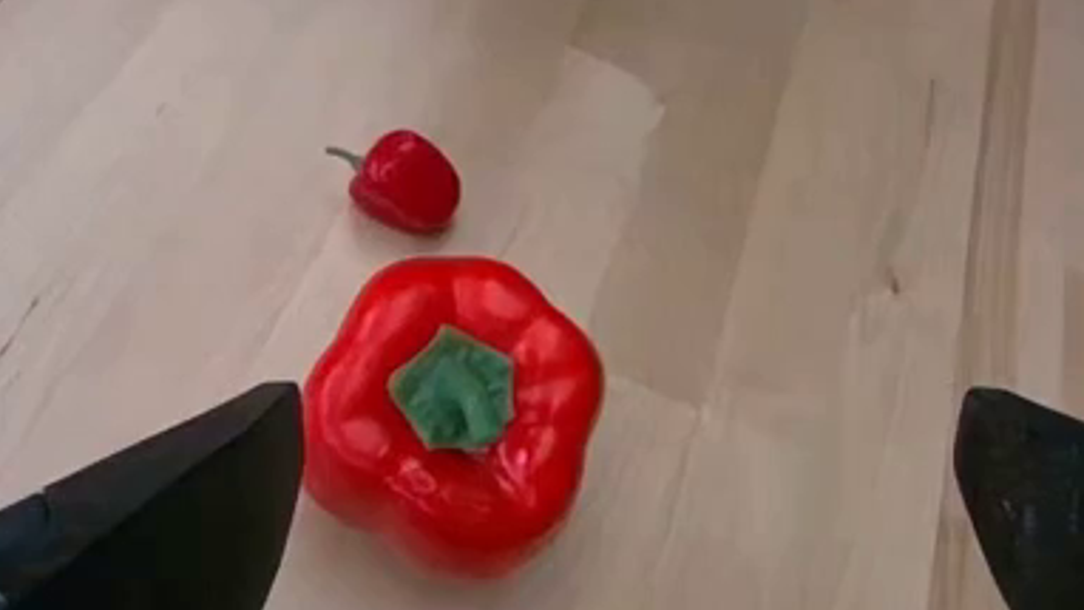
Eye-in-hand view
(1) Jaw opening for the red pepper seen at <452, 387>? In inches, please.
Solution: Around 2.6 inches
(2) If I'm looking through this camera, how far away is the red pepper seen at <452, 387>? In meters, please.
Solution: Around 0.213 meters
